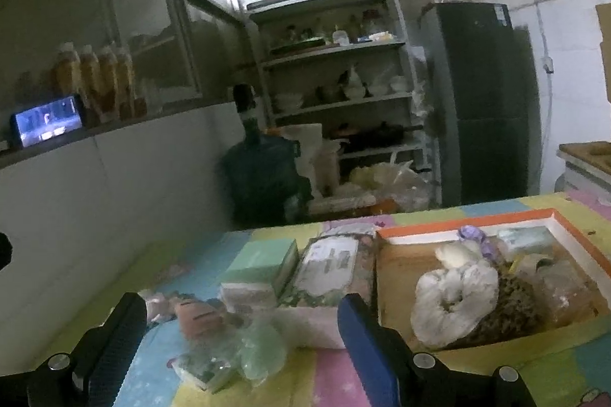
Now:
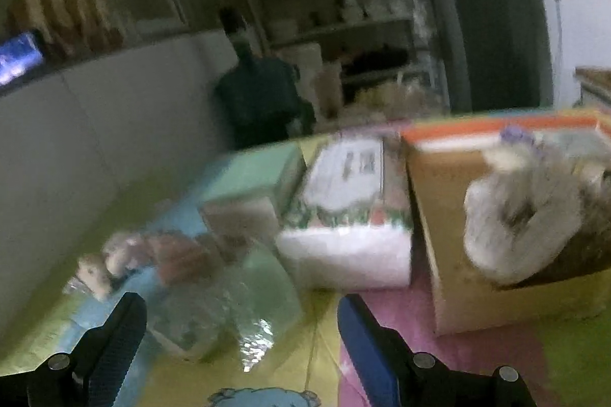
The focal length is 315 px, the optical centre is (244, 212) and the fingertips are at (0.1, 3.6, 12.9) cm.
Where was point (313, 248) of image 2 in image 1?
[299, 319]
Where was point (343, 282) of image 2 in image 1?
[320, 344]
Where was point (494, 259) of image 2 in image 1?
[428, 331]
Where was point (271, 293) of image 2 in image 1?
[269, 346]
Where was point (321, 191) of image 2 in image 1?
[308, 280]
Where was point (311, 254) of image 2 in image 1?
[298, 323]
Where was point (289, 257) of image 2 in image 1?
[282, 324]
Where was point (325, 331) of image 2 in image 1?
[304, 375]
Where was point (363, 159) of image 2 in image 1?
[341, 257]
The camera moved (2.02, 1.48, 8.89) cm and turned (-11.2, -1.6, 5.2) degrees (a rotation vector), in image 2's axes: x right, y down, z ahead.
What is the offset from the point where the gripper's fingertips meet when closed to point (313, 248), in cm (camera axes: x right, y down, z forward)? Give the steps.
In image 1: (299, 319)
Lens distortion: small
With the camera's turn undone = (299, 319) rotated by (11.2, 1.6, -5.2) degrees = (312, 249)
Disparity in x = 312 - 313 = -1 px, too small to triangulate
Depth by eye ≈ 18.7 cm
Right of the camera = (x - centre x) · depth / focal length = (313 - 244) · 18.7 / 315 = 4.1 cm
Down from the camera = (y - centre y) · depth / focal length = (248 - 212) · 18.7 / 315 = 2.1 cm
Offset = (right, down, depth) - fingertips = (4.1, 2.1, 18.7) - (0.1, 3.6, 12.9) = (4.0, -1.5, 5.8) cm
Between the fingers? no
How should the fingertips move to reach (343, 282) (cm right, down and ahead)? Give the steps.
In image 1: (320, 344)
Lens distortion: too large to triangulate
Depth by eye ≈ 19.6 cm
Right of the camera ≈ 6.5 cm
Down from the camera ≈ 4.6 cm
Offset = (right, down, depth) - fingertips = (6.5, 4.6, 19.6) - (0.1, 3.6, 12.9) = (6.4, 1.0, 6.7) cm
Between the fingers? no
